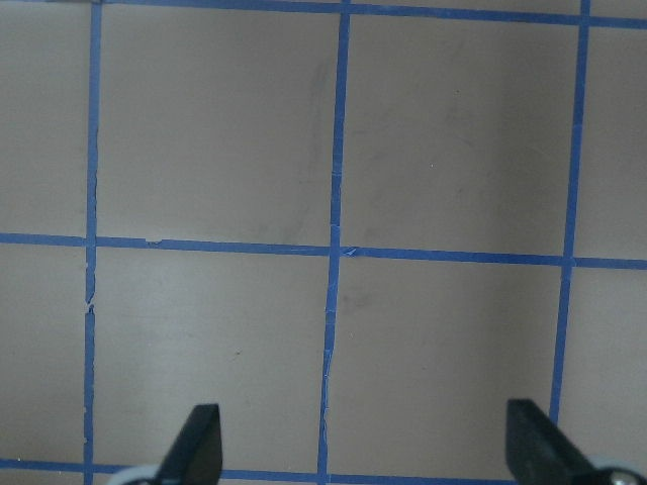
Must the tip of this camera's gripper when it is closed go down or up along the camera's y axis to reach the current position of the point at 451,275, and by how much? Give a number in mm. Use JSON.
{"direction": "up", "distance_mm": 26}

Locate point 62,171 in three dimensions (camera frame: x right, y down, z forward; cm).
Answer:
(-26.1, -7.3, 46.6)

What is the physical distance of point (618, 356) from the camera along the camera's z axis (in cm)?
48.2

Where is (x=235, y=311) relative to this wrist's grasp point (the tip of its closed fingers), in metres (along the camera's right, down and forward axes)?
(-0.103, 0.011, 0.317)

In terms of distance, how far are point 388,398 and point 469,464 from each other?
0.111 meters

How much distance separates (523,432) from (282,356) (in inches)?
14.44

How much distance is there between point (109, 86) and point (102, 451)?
371mm

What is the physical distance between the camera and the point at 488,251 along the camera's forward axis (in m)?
0.475

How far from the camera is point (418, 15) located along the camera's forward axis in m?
0.458

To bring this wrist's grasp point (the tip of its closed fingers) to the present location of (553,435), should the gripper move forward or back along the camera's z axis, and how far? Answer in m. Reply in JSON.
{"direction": "back", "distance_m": 0.040}

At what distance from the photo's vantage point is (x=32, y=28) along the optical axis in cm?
45.7

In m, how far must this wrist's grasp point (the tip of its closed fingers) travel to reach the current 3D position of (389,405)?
0.346

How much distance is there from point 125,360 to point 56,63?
30.3cm

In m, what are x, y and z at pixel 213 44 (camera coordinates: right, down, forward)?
(-0.109, -0.195, 0.459)

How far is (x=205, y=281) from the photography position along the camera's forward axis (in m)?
0.475

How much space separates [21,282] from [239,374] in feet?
0.780

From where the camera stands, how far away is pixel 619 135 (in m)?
0.467

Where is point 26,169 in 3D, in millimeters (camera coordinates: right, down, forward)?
(-296, -75, 465)

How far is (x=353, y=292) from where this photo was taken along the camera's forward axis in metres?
0.477

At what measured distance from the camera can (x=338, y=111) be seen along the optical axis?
46.4cm

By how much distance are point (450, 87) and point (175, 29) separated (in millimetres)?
275

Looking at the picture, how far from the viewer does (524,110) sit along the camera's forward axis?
1.525ft
